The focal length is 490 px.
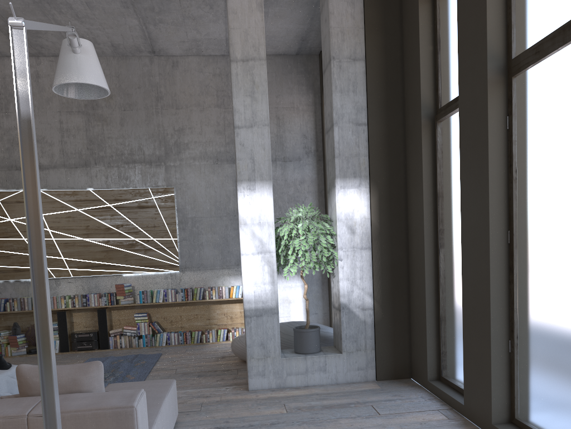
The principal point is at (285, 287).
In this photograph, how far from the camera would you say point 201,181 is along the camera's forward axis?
887 centimetres

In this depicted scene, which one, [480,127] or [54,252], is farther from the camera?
[54,252]

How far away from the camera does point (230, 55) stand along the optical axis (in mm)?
5479

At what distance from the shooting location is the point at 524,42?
12.2 ft

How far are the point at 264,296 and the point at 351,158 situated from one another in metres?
1.90

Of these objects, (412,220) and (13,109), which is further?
(13,109)

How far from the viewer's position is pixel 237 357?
7602 mm

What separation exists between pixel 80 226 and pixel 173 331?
8.11 ft

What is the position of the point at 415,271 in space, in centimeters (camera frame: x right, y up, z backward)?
(151, 20, -567)

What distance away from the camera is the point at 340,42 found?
5591mm

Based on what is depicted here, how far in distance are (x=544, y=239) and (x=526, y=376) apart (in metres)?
1.12

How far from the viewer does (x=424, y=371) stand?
18.3 feet

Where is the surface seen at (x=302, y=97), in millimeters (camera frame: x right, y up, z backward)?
(311, 3484, -8942)

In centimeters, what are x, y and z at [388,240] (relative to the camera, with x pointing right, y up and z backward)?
(123, 57, -583)

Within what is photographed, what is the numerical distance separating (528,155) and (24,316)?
832 centimetres

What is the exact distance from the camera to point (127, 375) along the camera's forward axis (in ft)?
22.2

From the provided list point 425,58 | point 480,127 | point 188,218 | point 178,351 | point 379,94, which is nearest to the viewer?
point 480,127

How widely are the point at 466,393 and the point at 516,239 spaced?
4.96 feet

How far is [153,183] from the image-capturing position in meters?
8.78

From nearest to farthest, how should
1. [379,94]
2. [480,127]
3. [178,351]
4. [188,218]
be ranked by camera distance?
[480,127]
[379,94]
[178,351]
[188,218]

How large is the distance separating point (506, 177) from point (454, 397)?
218 cm

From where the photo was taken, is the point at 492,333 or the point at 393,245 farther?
the point at 393,245

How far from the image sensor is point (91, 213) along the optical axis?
8.61 m
